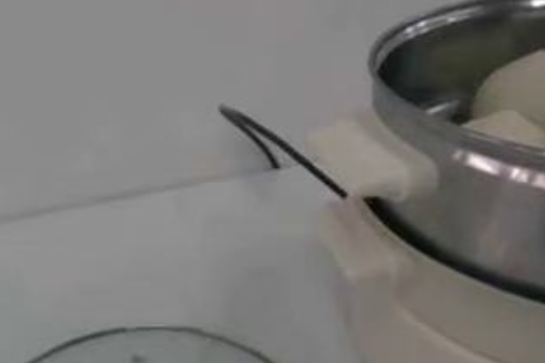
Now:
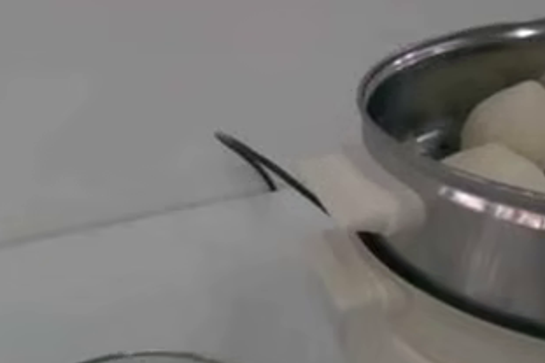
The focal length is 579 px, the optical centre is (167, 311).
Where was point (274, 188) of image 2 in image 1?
[278, 166]
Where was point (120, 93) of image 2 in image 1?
[123, 66]
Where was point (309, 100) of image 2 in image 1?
[315, 76]
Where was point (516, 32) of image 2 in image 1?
[531, 1]
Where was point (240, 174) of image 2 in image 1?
[244, 151]
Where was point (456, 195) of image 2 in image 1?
[470, 159]
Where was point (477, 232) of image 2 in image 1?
[491, 196]
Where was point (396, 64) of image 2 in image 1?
[408, 31]
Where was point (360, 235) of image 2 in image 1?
[369, 203]
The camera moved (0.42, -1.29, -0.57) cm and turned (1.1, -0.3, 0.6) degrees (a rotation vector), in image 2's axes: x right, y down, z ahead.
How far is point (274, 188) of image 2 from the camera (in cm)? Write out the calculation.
Match in image 1: (278, 166)
Lens distortion: small
Corrected for the turn = (278, 166) rotated by (-1.1, 0.3, -0.6) degrees = (279, 176)
Parallax in y = 176 - 188 = -12 px
Pixels from centre = 176 - 311 = -135 px
Depth = (focal length * move down - pixels from centre * move ahead) / parallax = (579 * (-1.29) - (-135) * (-0.57)) / (-12) = (-746.91 - 76.95) / (-12) = -823.86 / (-12) = 68.7 cm
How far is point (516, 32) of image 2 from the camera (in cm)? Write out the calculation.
Match in image 1: (531, 1)
Lens distortion: small
Corrected for the turn = (531, 1) rotated by (-1.1, 0.3, -0.6) degrees = (528, 10)
Parallax in y = 10 - 32 = -22 px
Pixels from centre = 10 - 311 = -301 px
Depth = (focal length * move down - pixels from centre * move ahead) / parallax = (579 * (-1.29) - (-301) * (-0.57)) / (-22) = (-746.91 - 171.57) / (-22) = -918.48 / (-22) = 41.7 cm
